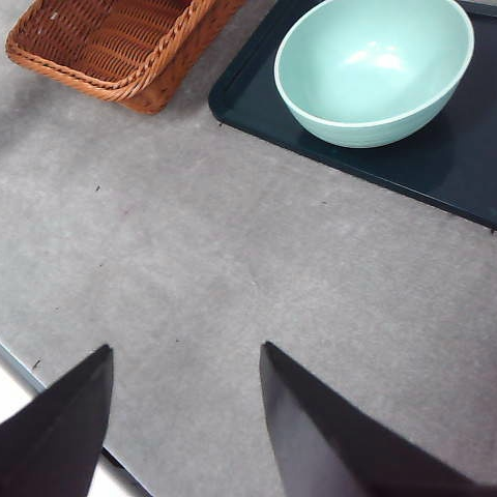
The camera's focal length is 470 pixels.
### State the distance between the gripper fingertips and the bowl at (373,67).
It measures 32.0 centimetres.

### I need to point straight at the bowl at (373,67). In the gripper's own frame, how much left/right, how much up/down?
It's 14.3 centimetres to the right and 7.0 centimetres up.

